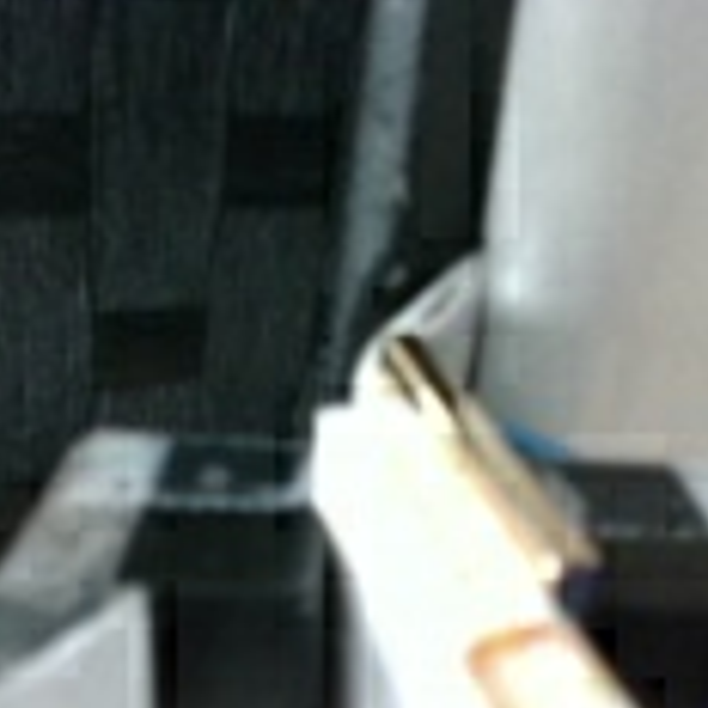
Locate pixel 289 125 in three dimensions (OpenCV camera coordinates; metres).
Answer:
(-0.019, -0.067, 0.276)

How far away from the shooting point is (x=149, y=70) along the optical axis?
25.4 centimetres

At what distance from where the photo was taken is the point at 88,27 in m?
0.244

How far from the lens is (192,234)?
28.1 centimetres

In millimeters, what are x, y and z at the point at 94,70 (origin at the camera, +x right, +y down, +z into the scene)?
(-67, -74, 249)

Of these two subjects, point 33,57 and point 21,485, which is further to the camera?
point 21,485

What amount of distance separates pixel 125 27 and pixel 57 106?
2.7 cm

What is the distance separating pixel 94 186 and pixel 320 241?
0.072m

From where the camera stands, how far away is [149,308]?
0.947 feet

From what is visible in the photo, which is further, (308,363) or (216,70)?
(308,363)

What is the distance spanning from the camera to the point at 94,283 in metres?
0.278

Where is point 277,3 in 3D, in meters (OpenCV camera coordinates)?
(-0.020, -0.095, 0.258)

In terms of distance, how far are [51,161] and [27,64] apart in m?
0.025

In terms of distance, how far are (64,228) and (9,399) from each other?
58mm

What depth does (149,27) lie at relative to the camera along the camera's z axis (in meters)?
0.249

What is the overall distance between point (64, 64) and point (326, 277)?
102 mm

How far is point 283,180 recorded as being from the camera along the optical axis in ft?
0.931

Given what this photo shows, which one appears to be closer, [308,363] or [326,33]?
[326,33]

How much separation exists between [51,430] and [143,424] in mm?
29

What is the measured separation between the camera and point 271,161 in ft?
0.916

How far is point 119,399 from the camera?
0.302 meters
